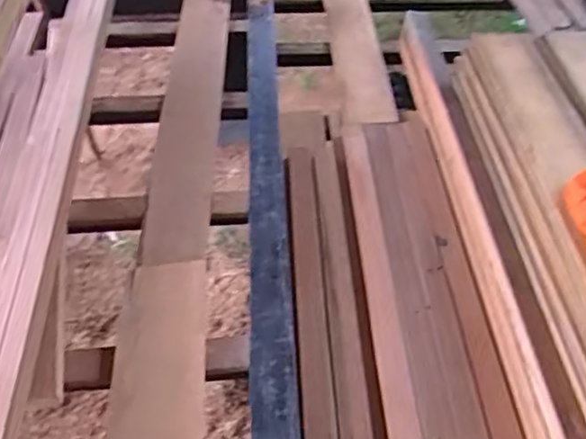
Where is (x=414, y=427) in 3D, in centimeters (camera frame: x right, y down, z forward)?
(26.8, 45.9, 136.9)

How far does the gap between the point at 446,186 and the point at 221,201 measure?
65.0 centimetres

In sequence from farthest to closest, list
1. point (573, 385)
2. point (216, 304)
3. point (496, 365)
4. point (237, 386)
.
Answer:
point (216, 304)
point (237, 386)
point (496, 365)
point (573, 385)

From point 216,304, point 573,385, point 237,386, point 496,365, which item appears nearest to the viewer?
point 573,385

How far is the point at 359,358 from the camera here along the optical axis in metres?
1.524

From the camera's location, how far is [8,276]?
152.2 cm

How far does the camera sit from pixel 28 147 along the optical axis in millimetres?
1977

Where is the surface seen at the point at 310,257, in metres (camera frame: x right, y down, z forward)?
(0.049, 0.109, 1.783)

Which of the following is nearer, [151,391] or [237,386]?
[151,391]

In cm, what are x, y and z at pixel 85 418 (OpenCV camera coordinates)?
(-75.8, 72.9, 234.1)

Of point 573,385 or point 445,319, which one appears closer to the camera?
point 573,385

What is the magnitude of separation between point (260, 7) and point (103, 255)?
1.298 m

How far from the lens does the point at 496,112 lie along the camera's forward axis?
5.770 feet

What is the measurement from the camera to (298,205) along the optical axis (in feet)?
6.464

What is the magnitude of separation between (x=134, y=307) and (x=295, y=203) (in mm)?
643

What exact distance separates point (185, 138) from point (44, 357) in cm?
72.3

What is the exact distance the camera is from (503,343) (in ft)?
4.696

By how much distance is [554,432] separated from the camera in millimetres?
1275

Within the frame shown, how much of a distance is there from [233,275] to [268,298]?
1.062 meters

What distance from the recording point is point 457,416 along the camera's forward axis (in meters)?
1.370

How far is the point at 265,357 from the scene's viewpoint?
1.436 metres

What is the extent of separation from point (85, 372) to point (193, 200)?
60.1 cm

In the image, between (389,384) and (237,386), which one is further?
(237,386)
